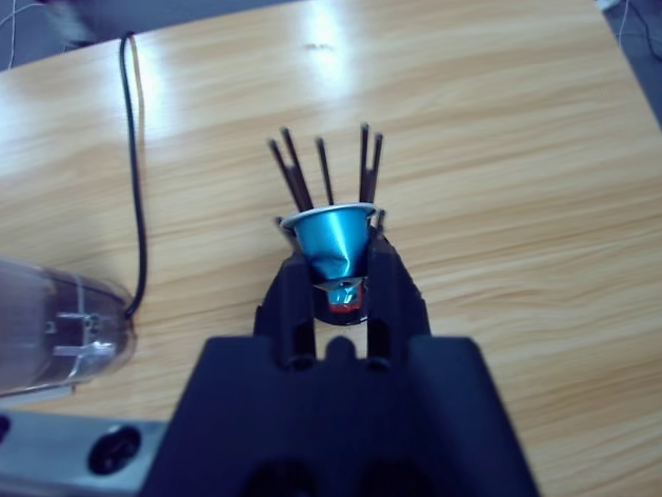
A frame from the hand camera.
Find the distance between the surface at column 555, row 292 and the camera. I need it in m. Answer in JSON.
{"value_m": 0.308}

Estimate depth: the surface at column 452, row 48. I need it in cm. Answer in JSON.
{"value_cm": 38.6}

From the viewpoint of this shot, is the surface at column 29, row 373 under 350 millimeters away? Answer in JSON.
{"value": true}

